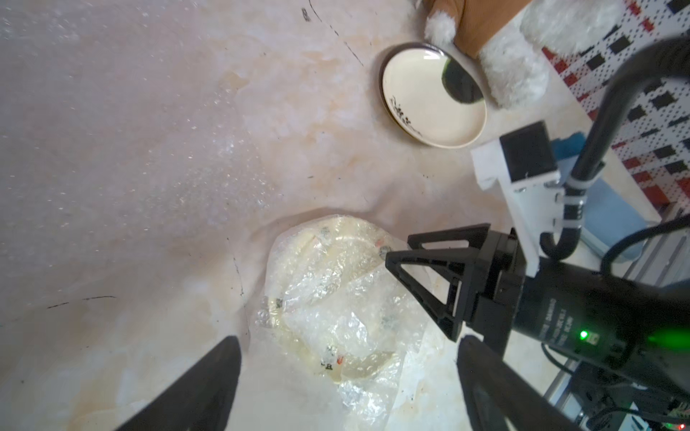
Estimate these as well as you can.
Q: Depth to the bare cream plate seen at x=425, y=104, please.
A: About 339 millimeters.
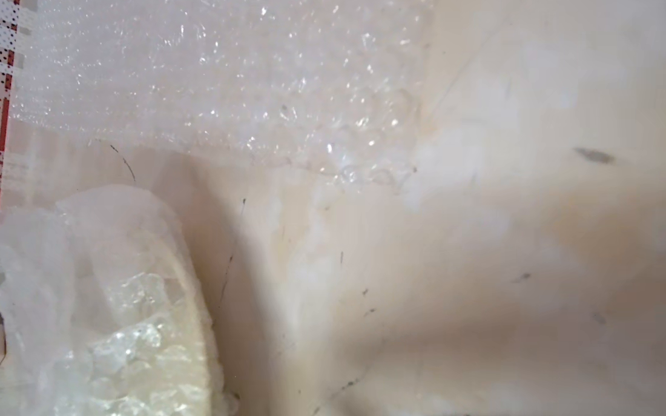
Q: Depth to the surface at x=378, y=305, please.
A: About 105 millimeters.
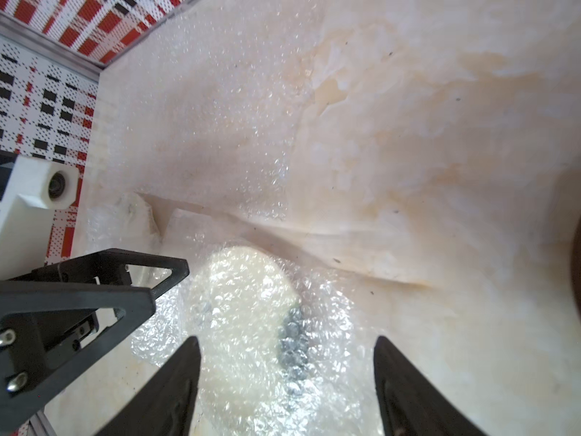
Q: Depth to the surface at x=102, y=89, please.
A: About 544 millimeters.
